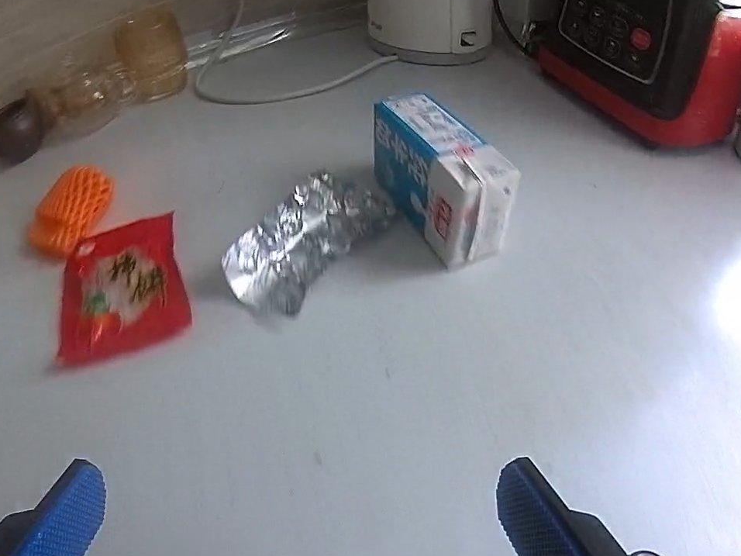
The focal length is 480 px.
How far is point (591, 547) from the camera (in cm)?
6.7
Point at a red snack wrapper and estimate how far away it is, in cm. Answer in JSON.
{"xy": [126, 300], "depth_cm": 29.0}
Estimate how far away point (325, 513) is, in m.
0.207
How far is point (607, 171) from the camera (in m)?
0.320
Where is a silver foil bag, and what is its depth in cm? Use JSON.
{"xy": [272, 265], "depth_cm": 29.3}
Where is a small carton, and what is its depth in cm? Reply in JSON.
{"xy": [453, 184], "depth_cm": 23.5}
